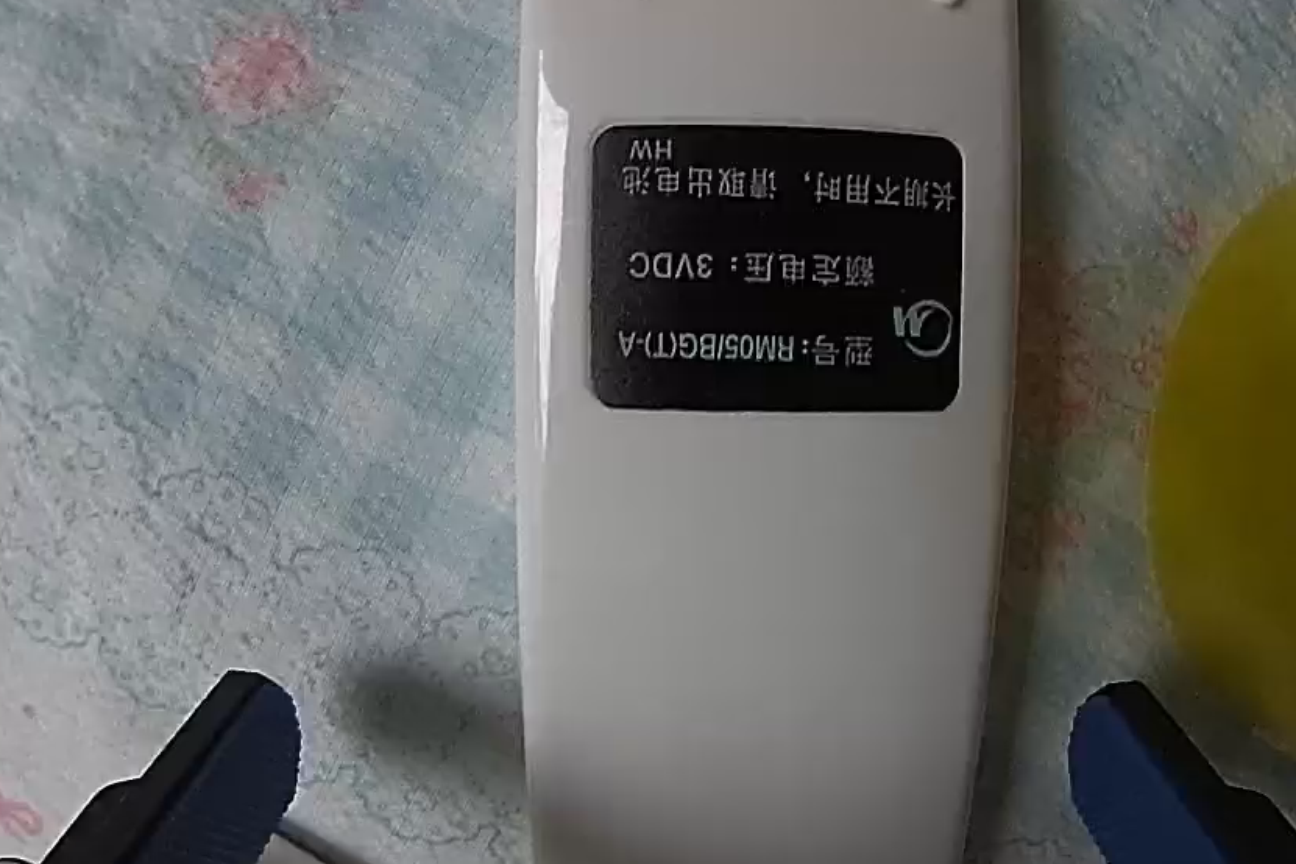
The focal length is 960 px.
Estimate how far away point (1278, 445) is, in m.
0.088
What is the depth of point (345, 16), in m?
0.107
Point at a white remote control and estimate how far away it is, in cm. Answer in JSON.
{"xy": [769, 86], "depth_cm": 9.5}
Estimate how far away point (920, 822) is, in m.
0.110
